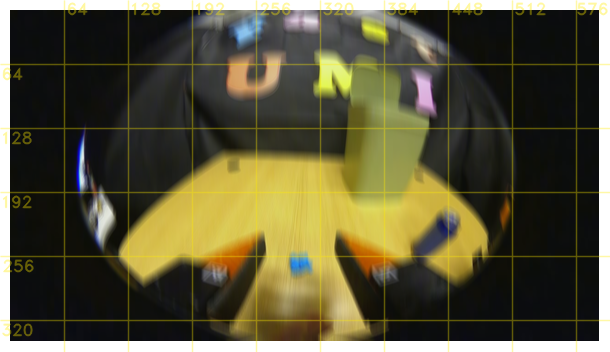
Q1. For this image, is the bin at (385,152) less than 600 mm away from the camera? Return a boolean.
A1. true

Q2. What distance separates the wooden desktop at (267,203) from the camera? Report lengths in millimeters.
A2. 340 mm

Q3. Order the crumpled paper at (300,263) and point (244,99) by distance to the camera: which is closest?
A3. the crumpled paper at (300,263)

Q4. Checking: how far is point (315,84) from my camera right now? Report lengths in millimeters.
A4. 525 mm

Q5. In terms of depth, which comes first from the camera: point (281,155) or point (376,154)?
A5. point (376,154)

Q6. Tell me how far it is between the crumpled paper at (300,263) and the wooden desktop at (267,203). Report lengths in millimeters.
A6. 187 mm

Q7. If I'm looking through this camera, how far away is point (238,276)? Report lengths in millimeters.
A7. 70 mm

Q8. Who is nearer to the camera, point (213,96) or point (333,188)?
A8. point (333,188)

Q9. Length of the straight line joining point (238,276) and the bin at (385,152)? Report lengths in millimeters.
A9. 332 mm

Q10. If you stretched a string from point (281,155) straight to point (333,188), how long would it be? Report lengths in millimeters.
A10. 352 mm

